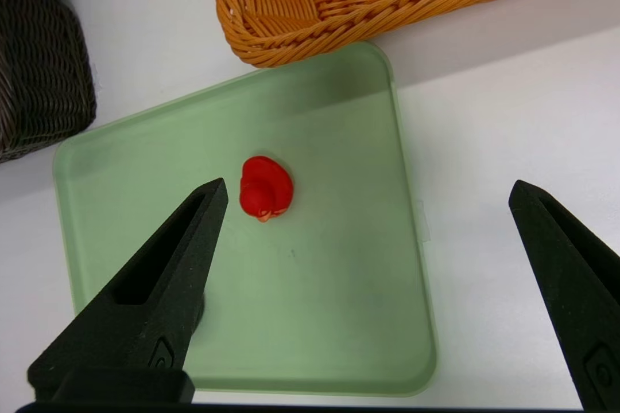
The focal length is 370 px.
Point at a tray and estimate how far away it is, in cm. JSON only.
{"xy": [309, 321], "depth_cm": 31.5}
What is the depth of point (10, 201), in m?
0.465
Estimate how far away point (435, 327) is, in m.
0.277
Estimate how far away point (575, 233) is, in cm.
8.7
